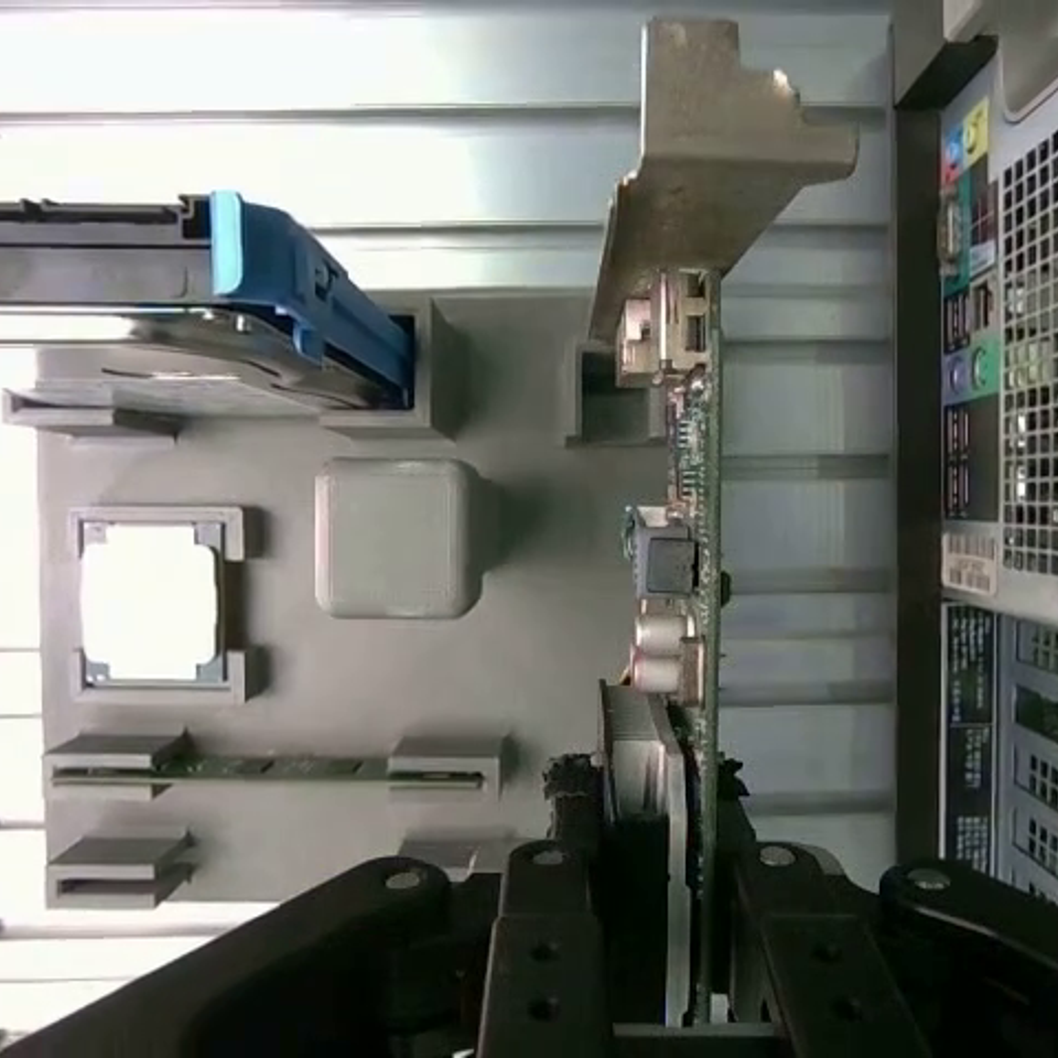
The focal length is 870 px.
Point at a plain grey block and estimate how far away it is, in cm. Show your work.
Location: (400, 519)
Opposite edges: (316, 538), (479, 538)
Span in pixels = 479 - 316 = 163 px
Real span: about 2.9 cm
Depth = focal length * real span / span in pixels = 870 * 2.9 / 163 = 15.5 cm
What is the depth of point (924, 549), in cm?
28.6
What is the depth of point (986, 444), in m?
0.255
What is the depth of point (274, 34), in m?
0.294
